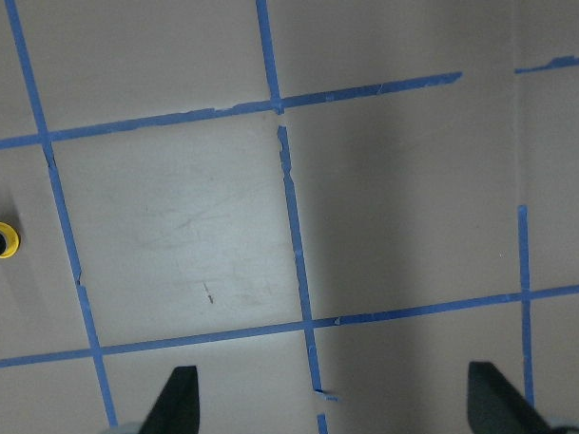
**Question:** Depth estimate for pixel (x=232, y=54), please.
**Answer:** about 43.6 cm

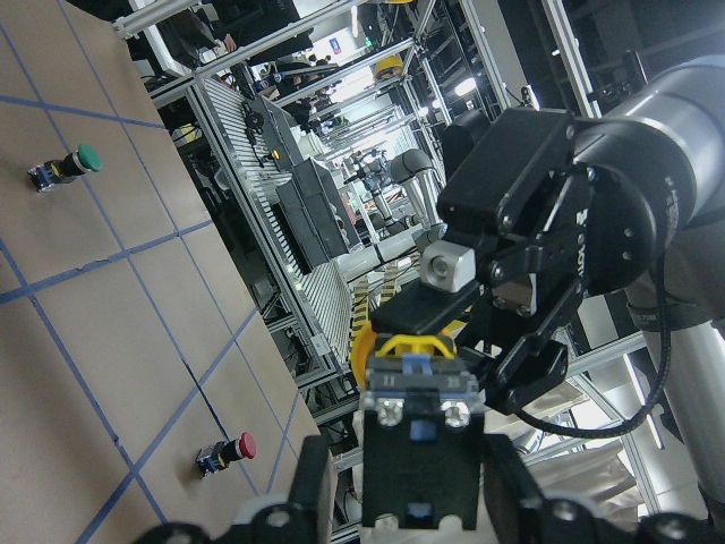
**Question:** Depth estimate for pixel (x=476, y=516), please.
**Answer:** about 14.4 cm

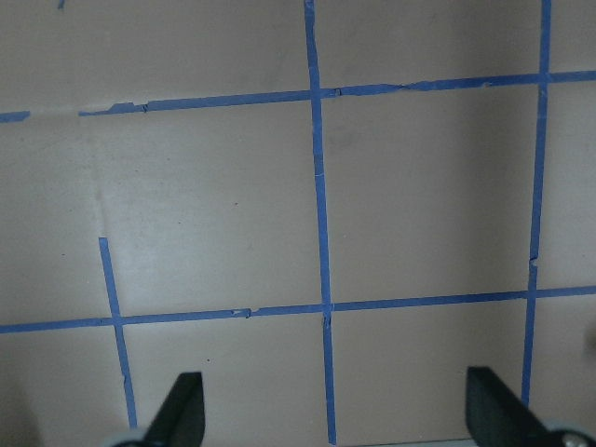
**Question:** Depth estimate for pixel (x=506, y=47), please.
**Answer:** about 44.1 cm

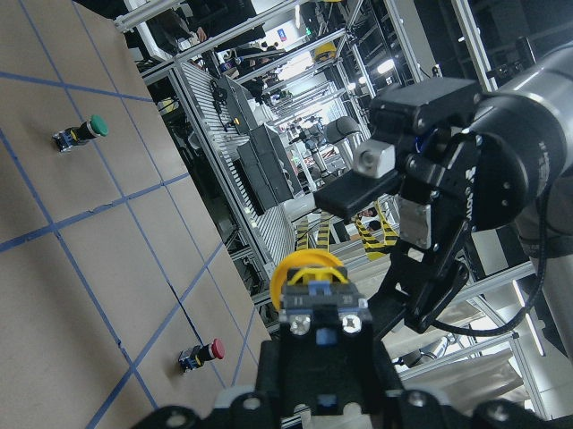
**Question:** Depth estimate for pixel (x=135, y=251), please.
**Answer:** about 78.4 cm

